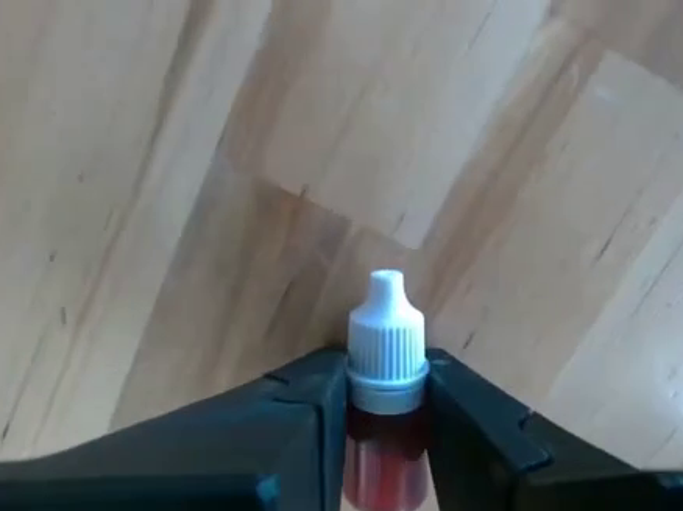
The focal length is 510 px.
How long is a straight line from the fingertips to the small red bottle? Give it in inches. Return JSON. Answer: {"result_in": 0.9}
